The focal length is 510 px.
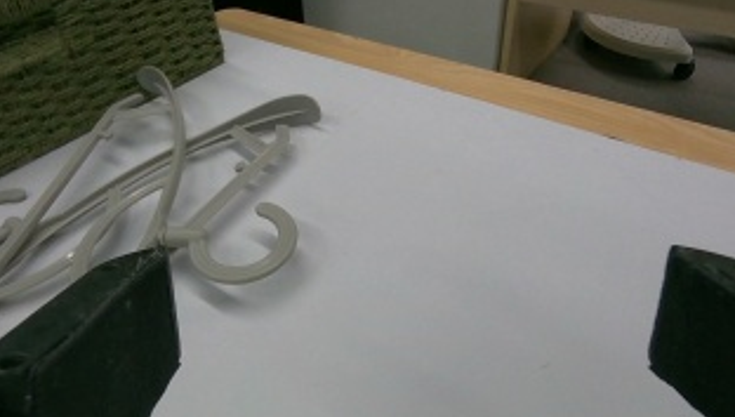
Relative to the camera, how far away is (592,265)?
0.303 meters

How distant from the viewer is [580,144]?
1.309 feet

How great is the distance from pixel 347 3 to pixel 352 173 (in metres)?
1.467

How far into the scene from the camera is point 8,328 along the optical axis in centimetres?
28.8

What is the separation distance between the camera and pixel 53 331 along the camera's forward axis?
6.5 cm

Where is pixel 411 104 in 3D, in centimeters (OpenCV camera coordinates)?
(3.9, -9.1, 45.8)

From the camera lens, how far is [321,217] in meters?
0.348

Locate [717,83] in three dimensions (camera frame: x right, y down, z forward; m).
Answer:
(1.110, -0.395, 1.634)

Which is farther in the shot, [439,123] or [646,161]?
[439,123]

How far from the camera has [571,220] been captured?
333 mm

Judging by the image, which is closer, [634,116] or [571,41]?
[634,116]

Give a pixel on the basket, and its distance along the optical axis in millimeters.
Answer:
(45, 22), 396 millimeters

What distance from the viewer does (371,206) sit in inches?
13.96

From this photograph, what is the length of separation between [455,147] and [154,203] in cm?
23.0

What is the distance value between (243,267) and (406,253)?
0.099 meters

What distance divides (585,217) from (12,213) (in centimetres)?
40.2

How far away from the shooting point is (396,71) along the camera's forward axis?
0.544m

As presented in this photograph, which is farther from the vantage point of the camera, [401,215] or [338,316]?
[401,215]
